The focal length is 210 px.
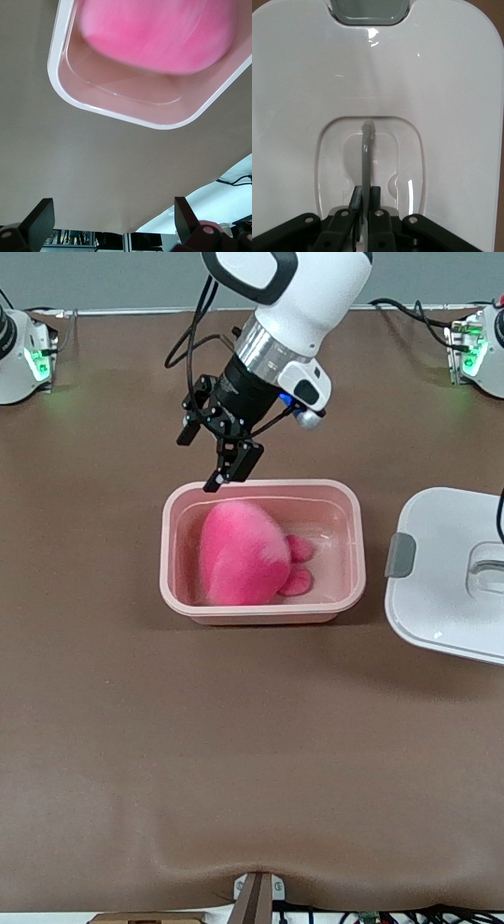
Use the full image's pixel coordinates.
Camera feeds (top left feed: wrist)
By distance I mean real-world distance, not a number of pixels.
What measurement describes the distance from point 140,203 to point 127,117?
71.4 cm

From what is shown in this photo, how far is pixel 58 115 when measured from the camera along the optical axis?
0.50 m

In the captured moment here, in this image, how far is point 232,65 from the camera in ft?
0.93

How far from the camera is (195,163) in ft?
2.33

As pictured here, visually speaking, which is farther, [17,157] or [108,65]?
[17,157]

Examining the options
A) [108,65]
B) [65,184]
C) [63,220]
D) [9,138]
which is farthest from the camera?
[63,220]

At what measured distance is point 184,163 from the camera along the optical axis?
0.71 meters

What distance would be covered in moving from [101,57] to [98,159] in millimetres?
382

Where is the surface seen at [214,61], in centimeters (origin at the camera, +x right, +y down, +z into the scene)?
(13.6, -9.9, 31.1)

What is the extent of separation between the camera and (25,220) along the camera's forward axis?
0.12 metres

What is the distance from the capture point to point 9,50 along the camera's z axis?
0.37 meters

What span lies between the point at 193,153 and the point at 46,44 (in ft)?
1.72

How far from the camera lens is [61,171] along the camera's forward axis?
69.3cm

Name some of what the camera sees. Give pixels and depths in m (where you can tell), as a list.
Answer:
- box (116,117): 0.321 m
- blurred toy (158,35)

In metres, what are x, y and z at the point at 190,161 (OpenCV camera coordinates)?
(0.221, 0.121, 0.696)

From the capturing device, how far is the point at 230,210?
3.570ft

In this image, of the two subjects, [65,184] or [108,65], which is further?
[65,184]

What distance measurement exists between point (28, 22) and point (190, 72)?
0.28 metres
